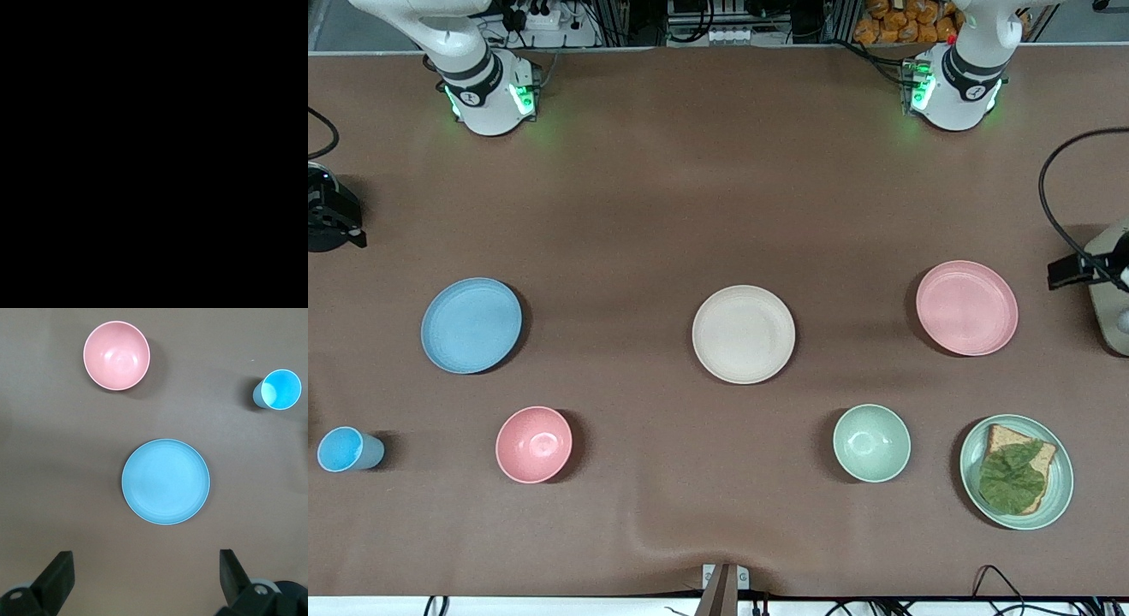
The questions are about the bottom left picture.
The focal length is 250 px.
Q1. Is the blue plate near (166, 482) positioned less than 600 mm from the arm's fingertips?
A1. yes

